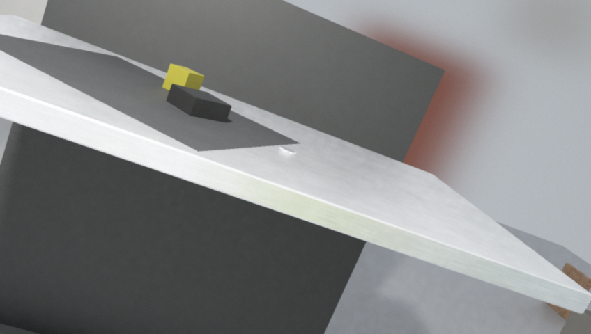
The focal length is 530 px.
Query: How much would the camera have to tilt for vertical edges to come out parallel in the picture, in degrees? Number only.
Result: 12
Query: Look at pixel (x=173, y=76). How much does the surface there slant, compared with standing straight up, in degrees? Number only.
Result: 0
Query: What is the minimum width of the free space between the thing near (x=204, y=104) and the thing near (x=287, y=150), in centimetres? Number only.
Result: 9.1
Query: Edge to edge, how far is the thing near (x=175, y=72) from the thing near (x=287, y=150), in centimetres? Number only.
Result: 19.9
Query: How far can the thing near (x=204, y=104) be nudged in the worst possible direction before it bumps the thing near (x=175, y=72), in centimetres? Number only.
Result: 5.2
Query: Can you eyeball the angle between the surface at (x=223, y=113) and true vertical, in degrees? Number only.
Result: 0
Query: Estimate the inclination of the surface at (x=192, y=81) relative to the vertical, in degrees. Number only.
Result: 0
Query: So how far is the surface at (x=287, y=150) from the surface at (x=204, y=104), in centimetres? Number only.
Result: 13.6
